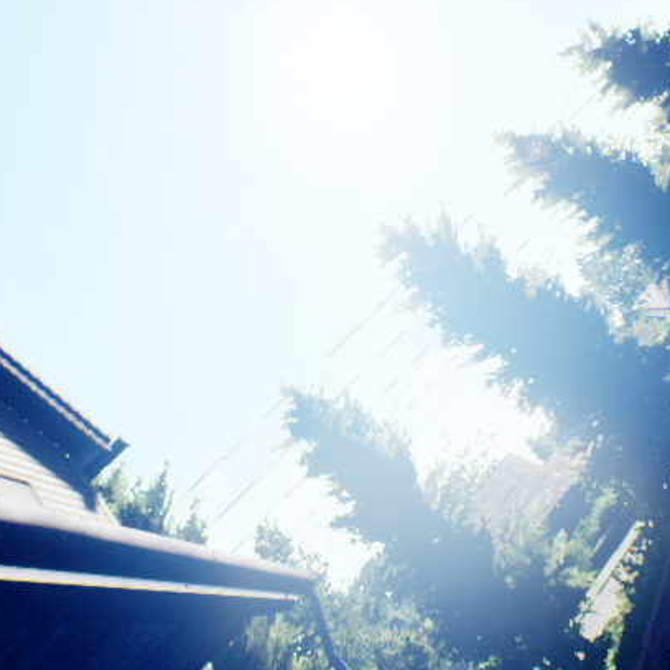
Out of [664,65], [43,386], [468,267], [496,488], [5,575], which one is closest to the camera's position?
[5,575]

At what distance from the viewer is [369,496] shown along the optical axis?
40.9 feet

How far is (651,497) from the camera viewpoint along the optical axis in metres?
11.7

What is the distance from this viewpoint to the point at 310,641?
267ft

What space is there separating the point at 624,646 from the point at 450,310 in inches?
331

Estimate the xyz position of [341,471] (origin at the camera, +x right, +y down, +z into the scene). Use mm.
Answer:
(266, 3379, 13709)

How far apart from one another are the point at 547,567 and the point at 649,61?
1693 cm

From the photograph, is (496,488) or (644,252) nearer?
(644,252)

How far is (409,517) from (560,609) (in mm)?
3568

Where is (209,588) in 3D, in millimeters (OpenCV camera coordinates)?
(-949, 1974, 4475)

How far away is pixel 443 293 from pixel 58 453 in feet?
33.3

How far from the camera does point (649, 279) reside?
46.4 feet

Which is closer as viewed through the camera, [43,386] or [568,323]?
[43,386]

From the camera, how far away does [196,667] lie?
609 centimetres

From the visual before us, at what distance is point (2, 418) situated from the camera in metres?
7.23

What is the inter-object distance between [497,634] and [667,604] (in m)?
5.38

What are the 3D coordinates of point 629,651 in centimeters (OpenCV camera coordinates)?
(380, 400, 674)

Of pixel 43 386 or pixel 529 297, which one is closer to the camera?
pixel 43 386

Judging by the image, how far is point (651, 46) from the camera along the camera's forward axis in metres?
16.2

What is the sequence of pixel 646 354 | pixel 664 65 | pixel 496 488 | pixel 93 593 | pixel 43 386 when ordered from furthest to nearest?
pixel 496 488 → pixel 664 65 → pixel 646 354 → pixel 43 386 → pixel 93 593

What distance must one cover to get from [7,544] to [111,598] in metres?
1.13

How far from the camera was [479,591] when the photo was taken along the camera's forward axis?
11.4m

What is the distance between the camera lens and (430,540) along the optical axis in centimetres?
1233
